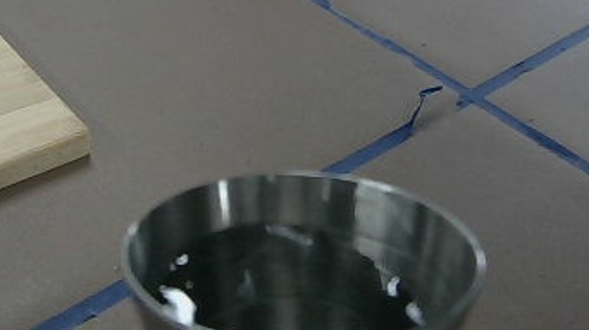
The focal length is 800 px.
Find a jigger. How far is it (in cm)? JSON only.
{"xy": [303, 298], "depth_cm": 13.2}
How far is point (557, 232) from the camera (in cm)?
42.7
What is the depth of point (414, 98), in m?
0.52
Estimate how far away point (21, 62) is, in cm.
47.2
